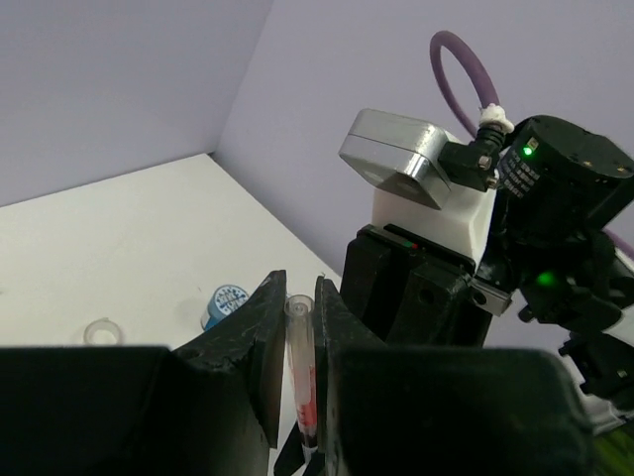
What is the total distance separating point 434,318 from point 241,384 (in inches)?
4.97

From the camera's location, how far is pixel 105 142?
2.282ft

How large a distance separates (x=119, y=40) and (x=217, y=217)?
1.161 ft

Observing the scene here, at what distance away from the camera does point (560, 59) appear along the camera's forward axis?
1.911ft

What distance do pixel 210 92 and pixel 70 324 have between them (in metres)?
0.534

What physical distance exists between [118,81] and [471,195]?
25.63 inches

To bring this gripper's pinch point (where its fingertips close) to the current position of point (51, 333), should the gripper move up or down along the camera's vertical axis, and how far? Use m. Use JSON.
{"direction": "down", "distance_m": 0.107}

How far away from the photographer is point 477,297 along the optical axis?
0.179 metres

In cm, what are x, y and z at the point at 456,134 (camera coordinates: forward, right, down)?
(69.6, 25.0, -19.2)

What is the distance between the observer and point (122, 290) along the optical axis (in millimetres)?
607

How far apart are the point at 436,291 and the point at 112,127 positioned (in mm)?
700

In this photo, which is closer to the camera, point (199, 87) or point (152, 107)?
point (152, 107)

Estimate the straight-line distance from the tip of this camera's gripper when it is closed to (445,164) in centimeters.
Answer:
7.3

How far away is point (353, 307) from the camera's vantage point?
199 millimetres

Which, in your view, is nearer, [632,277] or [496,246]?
[496,246]

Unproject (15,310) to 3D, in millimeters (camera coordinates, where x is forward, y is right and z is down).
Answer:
(515, -404, 93)

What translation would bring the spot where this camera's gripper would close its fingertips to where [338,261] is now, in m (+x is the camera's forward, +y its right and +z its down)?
(0.776, 0.056, 0.030)

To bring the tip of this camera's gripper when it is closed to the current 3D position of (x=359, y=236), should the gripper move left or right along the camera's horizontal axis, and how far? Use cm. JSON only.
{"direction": "right", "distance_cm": 2.8}

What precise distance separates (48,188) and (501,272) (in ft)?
2.405

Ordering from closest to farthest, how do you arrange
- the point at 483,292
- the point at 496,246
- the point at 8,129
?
the point at 483,292, the point at 496,246, the point at 8,129

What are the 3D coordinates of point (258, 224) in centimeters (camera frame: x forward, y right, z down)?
(85.6, -12.9, -3.7)

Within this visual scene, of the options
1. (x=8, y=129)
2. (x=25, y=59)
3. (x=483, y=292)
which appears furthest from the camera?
(x=8, y=129)

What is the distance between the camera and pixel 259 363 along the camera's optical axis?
79mm

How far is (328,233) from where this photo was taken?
3.013 feet

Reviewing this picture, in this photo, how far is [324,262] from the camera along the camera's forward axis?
92.0 centimetres

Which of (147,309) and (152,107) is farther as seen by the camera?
(152,107)

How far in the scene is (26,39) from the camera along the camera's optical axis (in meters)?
0.482
